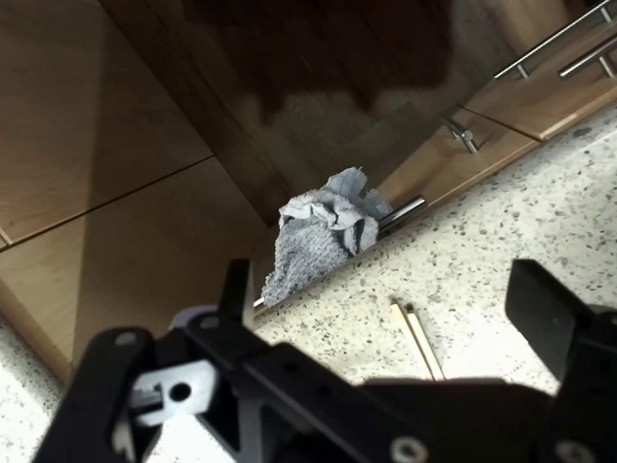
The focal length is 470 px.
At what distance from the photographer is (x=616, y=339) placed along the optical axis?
0.11m

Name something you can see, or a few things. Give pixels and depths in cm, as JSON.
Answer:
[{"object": "chopsticks", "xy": [425, 344], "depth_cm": 33.1}]

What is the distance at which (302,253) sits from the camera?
1.380ft

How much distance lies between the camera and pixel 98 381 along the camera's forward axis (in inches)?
3.65

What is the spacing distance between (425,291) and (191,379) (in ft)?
0.77

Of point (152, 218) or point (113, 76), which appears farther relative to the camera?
point (113, 76)

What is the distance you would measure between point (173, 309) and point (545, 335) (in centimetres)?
59.9

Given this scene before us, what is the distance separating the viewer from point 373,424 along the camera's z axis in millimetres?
74

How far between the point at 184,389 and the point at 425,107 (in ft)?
3.59

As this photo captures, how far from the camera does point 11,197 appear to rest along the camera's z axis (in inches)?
21.15

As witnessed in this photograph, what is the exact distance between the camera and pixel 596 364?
0.09 metres

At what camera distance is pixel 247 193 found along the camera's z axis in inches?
47.87

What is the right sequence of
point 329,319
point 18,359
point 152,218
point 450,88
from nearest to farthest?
point 329,319 → point 18,359 → point 152,218 → point 450,88

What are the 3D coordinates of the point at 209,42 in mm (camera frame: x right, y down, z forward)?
(-239, -454, 1125)

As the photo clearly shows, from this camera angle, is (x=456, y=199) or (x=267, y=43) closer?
(x=456, y=199)

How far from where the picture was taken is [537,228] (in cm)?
29.7

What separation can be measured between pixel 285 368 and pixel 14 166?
60.4 cm

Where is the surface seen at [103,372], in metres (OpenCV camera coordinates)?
(-0.042, 0.029, 0.095)
